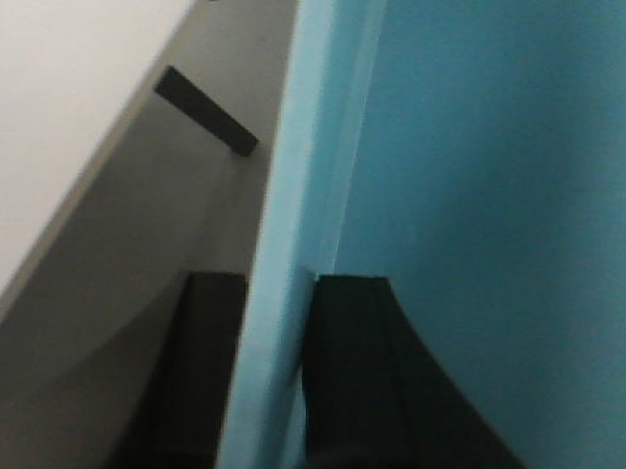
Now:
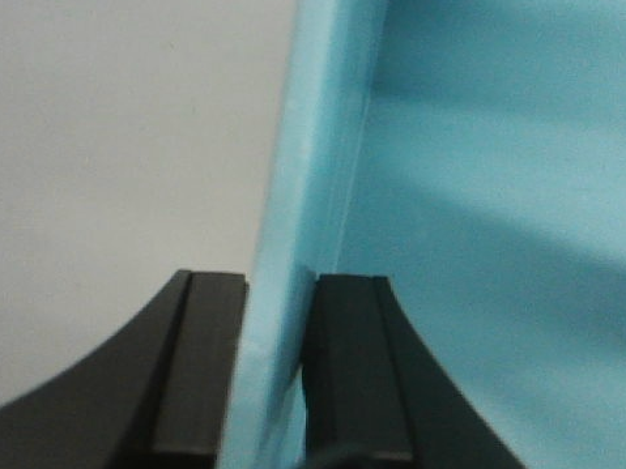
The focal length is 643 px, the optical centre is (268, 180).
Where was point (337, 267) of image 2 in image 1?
[335, 265]
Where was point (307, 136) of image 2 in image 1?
[299, 127]
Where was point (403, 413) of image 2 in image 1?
on the gripper
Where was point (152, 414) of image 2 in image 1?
on the gripper
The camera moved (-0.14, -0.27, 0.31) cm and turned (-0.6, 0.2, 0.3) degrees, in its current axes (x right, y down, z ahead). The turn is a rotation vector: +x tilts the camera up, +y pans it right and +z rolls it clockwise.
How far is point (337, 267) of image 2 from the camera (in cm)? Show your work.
In image 1: (335, 265)
Lens distortion: small
With the camera's turn undone = (335, 265) rotated by (0.6, -0.2, -0.3) degrees = (333, 258)
Disparity in y = 258 − 267 = -9 px, too small to triangulate
Depth by eye ≈ 19.1 cm
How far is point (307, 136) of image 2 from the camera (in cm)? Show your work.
In image 1: (299, 127)
Lens distortion: small
With the camera's turn undone = (299, 127) rotated by (0.6, -0.2, -0.3) degrees = (296, 120)
Disparity in y = 120 − 136 = -16 px
Pixels from centre = 120 − 180 = -60 px
Depth = (focal length × move down − pixels from centre × move ahead) ÷ disparity = (643 × (-0.27) − (-60) × 0.31) ÷ (-16) = (-173.61 − (-18.6)) ÷ (-16) = -155.01 ÷ (-16) = 9.7 cm
